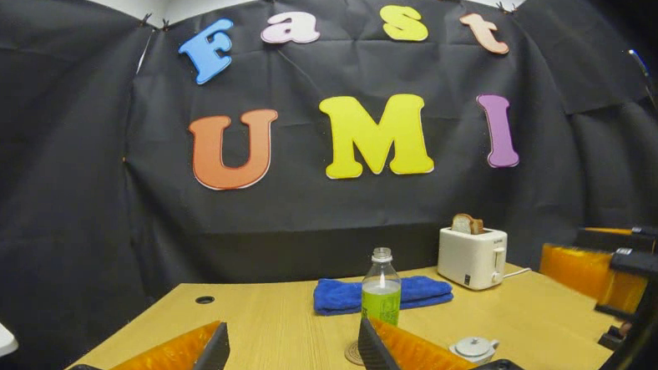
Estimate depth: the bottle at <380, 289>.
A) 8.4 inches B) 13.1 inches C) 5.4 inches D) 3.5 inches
B
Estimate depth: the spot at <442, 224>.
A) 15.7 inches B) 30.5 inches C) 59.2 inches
B
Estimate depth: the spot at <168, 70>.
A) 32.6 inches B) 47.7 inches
A
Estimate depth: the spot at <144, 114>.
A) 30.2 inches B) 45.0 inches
A
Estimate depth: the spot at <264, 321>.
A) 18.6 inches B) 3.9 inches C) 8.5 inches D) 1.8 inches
A
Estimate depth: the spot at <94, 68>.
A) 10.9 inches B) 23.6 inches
B
